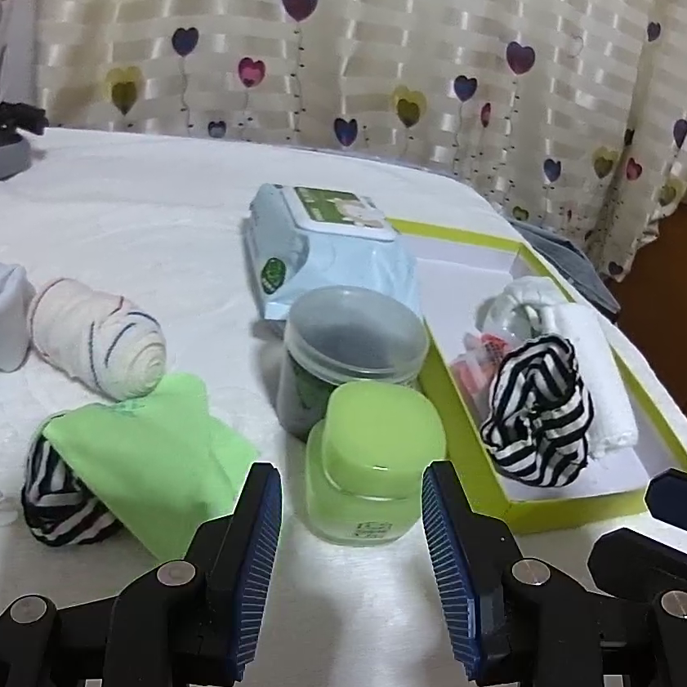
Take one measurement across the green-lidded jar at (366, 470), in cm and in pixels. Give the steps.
Real span ~ 7.3 cm
Edge pixels: (333, 543), (405, 386)
Span in pixels = sqrt((405 - 333)**2 + (543 - 386)**2) = 173 px
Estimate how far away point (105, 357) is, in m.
0.218
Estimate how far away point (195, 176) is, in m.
0.475
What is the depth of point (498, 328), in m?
0.342
